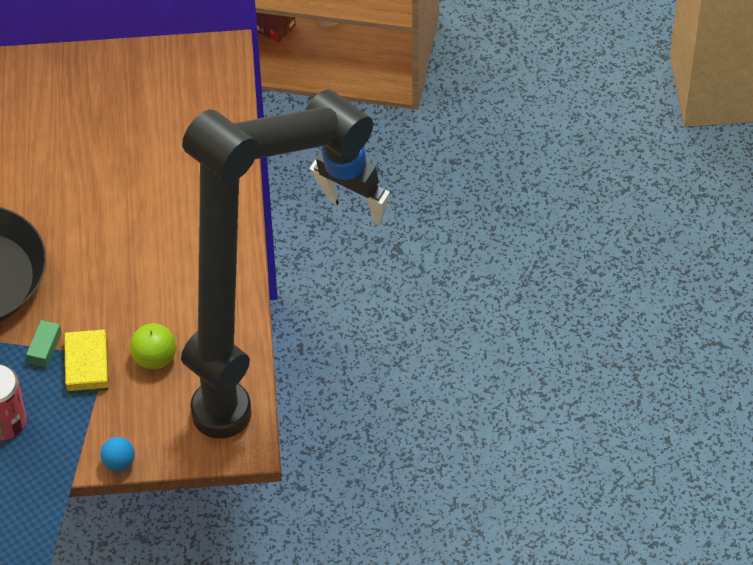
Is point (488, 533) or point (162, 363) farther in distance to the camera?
point (488, 533)

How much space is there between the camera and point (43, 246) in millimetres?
4019

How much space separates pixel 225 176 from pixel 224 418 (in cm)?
57.4

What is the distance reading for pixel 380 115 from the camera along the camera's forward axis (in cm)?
528.5

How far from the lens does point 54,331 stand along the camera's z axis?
3.943m

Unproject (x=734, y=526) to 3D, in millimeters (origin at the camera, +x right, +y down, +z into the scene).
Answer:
(674, 458, 4682)

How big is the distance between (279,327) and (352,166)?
4.450ft

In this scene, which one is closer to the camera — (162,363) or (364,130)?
(364,130)

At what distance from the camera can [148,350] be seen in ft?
12.728

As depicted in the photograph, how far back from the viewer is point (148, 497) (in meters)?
4.735

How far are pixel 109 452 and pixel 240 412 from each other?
21.3 cm

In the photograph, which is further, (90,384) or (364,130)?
(90,384)

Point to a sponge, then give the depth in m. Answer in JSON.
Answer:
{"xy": [86, 361], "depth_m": 3.906}

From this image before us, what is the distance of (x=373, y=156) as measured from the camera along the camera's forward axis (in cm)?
521.9

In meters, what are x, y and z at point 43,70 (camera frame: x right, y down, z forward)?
(-0.575, -0.366, 4.300)

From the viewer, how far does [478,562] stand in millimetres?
4643

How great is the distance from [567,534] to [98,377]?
1164 millimetres

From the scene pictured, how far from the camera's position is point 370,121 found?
3572mm
